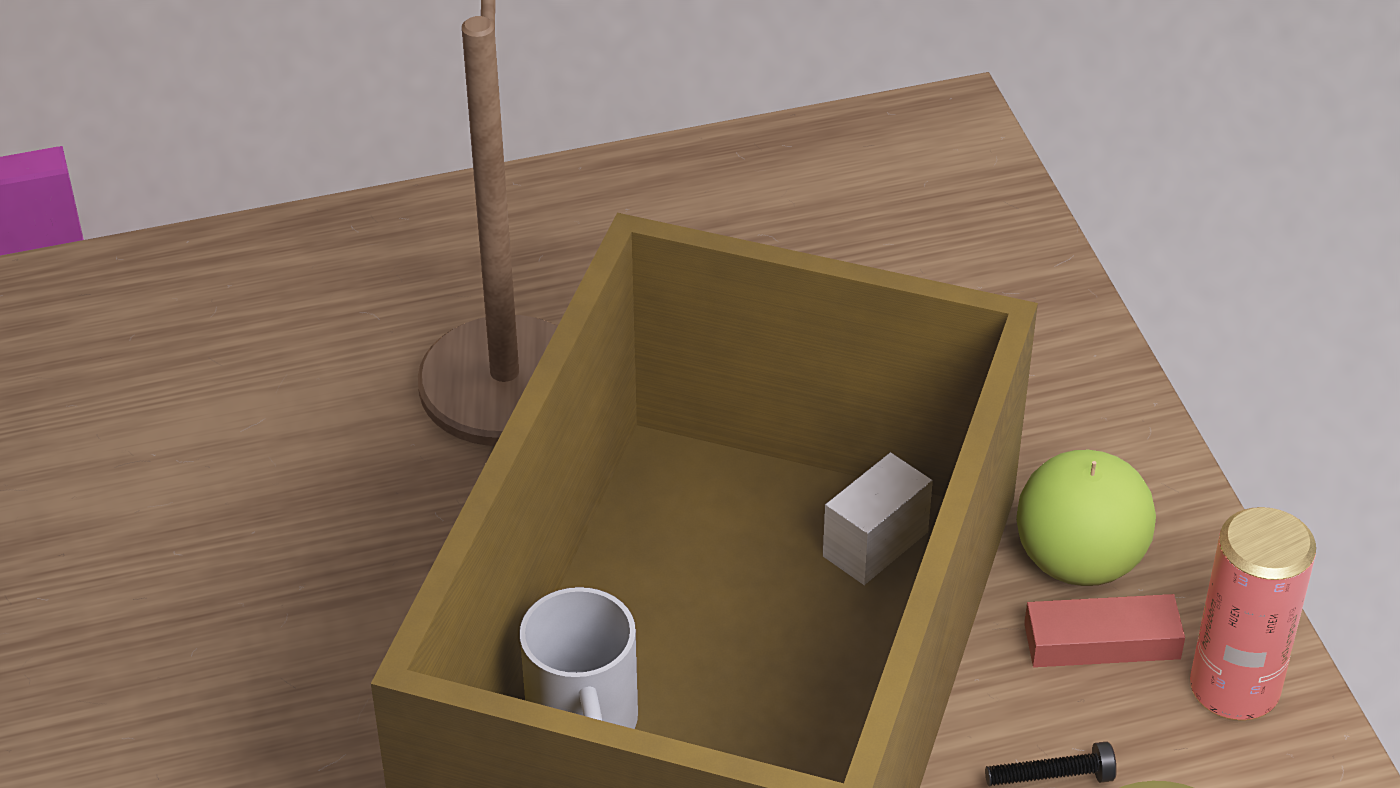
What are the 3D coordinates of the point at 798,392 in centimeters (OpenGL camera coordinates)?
(6.1, 0.1, -163.2)

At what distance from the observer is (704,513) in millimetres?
1647

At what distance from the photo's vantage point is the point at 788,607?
1593mm

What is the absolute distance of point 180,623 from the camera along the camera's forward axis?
1589 mm

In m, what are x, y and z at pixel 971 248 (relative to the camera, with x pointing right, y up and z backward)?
(0.188, 0.101, -1.824)

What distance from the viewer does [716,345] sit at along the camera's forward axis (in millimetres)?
1626

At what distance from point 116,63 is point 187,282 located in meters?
1.505

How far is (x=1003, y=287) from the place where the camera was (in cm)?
179.6

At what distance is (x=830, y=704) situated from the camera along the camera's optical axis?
1.541 m

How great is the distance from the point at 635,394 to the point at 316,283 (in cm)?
26.3

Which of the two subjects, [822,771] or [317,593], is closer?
[822,771]

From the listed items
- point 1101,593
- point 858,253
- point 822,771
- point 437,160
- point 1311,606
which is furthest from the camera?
point 437,160

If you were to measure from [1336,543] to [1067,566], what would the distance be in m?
1.182

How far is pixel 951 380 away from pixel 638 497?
21.6cm

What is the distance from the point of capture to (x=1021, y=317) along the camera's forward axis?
1.529m

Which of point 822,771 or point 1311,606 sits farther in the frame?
point 1311,606

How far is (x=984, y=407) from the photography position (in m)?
1.478
